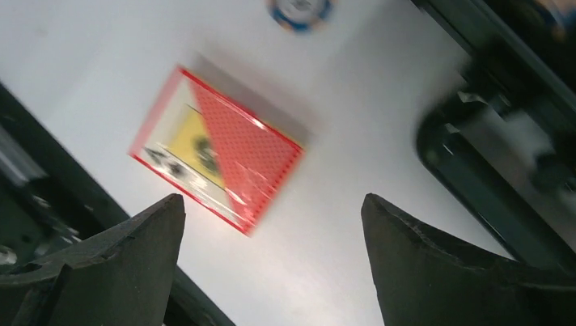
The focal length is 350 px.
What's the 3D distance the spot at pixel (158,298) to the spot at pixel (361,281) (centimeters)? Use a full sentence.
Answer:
Taking depth into account, the spot at pixel (158,298) and the spot at pixel (361,281) are 15.3 cm apart.
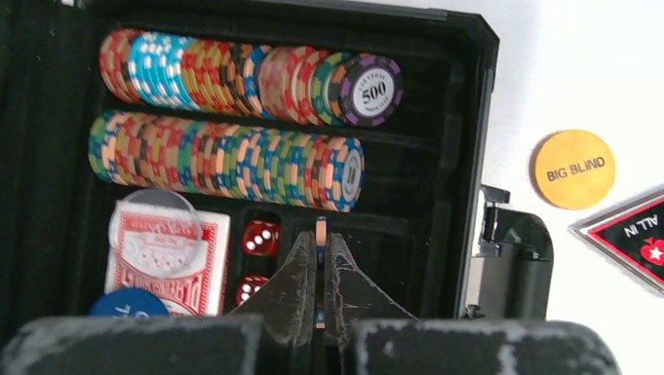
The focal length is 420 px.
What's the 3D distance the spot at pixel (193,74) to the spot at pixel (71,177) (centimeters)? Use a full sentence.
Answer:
Taking depth into account, the spot at pixel (193,74) and the spot at pixel (71,177) are 8.2 cm apart.
